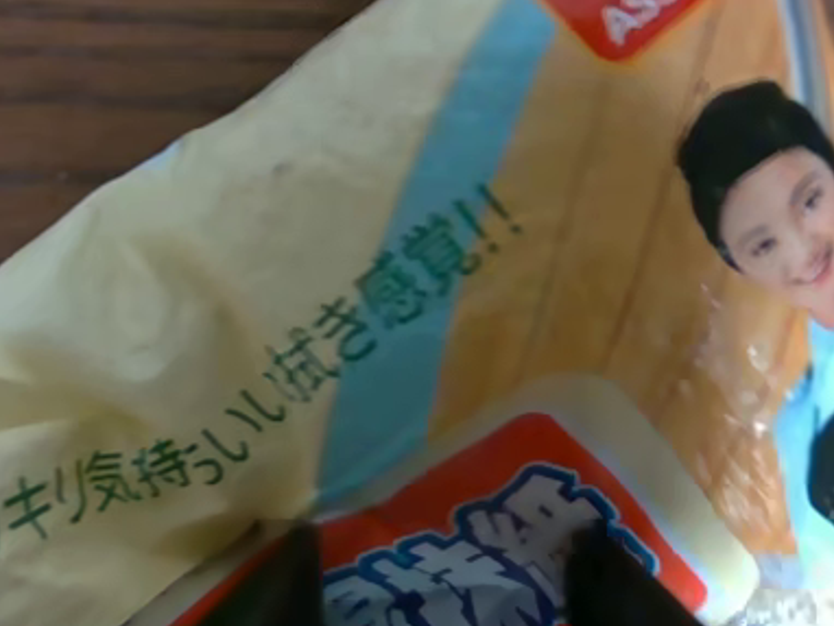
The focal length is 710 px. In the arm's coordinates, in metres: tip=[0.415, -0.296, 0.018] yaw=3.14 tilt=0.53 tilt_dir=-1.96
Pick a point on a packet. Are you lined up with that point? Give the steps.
Packet: at (487, 306)
Going straight down, the gripper lands at: (430, 570)
Error right in the picture: about 0.004 m
Error up in the picture: about 0.035 m
Picture right, in the arm's axes = (cos(yaw), sin(yaw)) = (cos(3.14), sin(3.14)) = (-1.000, 0.002)
Picture up, in the arm's axes = (-sin(yaw), cos(yaw)) = (-0.002, -1.000)
Move = error right * picture right + error up * picture up = 0.004 * (-1.000, 0.002) + 0.035 * (-0.002, -1.000) = (-0.004, -0.035) m
Goal = tip + move = (0.415, -0.296) + (-0.004, -0.035) = (0.411, -0.331) m
Length of the move = sqrt((-0.004)^2 + (-0.035)^2) = 0.035 m
Lined up (within 0.02 m)? 0.035 >= 0.02, so no
